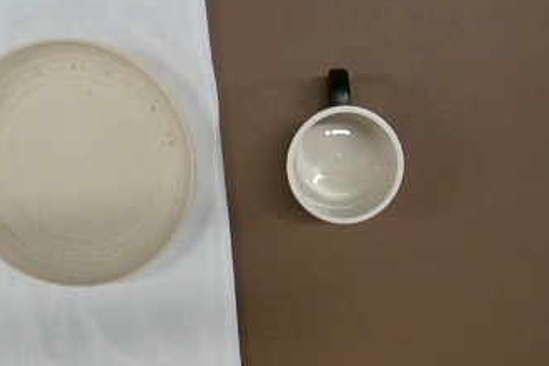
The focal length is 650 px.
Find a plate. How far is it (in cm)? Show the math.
Pixel: (69, 142)
Endpoints: (71, 40), (71, 283)
Apparent span = 283 − 40 = 243 px
True span ≈ 22.4 cm
Depth = focal length × true span / apparent span = 650 × 22.4 / 243 = 59.9 cm
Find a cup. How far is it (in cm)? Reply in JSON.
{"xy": [346, 153], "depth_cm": 60.0}
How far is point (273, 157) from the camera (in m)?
0.607
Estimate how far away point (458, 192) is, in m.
0.609
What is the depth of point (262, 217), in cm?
61.8
